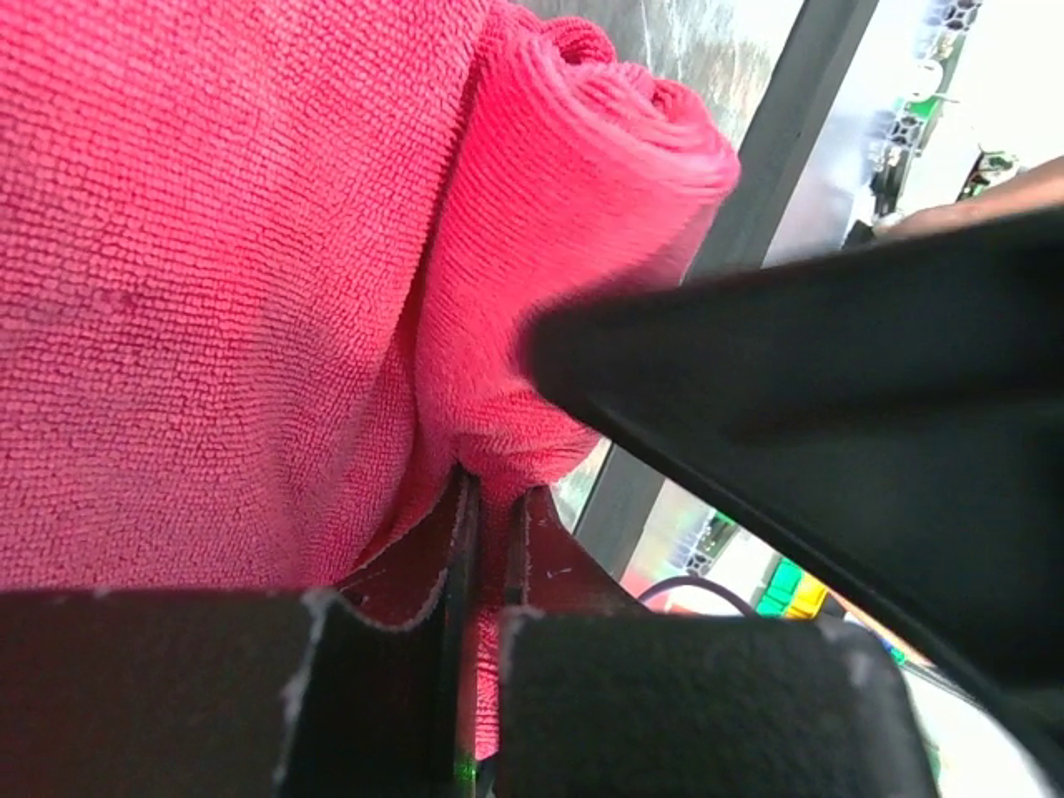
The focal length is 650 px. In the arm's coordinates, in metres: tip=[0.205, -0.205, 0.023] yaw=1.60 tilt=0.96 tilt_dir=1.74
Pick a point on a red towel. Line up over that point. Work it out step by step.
Red towel: pixel (290, 220)
Where the gripper would land: (454, 451)
Error right in the picture ≈ -0.028 m
Error up in the picture ≈ 0.074 m
Picture right, in the arm's axes = (cos(yaw), sin(yaw)) = (cos(1.60), sin(1.60)) = (-0.029, 1.000)
Picture up, in the arm's axes = (-sin(yaw), cos(yaw)) = (-1.000, -0.029)
Move = error right × picture right + error up × picture up = -0.028 × (-0.029, 1.000) + 0.074 × (-1.000, -0.029) = (-0.073, -0.030) m
New position = tip + move = (0.205, -0.205) + (-0.073, -0.030) = (0.132, -0.235) m
Distance to move = √((-0.073)² + (-0.030)²) = 0.079 m
Lined up already (within 0.02 m)? 0.079 ≥ 0.02, so no
